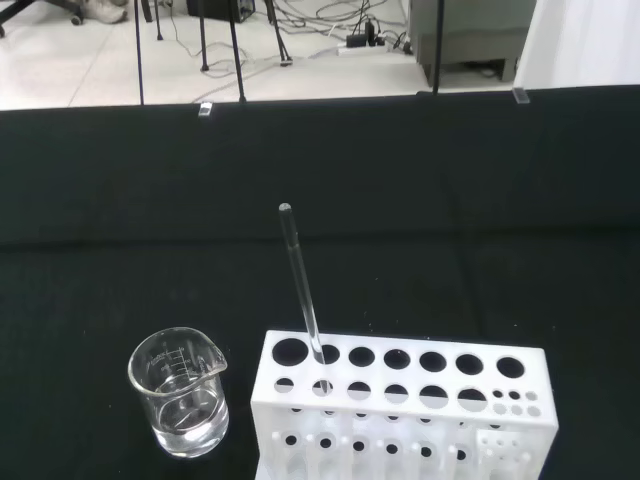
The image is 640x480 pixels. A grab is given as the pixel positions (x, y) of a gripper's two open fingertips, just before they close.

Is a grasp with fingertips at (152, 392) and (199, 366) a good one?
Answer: No

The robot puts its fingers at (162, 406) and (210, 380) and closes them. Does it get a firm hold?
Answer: No

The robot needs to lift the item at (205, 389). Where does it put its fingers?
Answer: [[126, 401], [234, 361]]

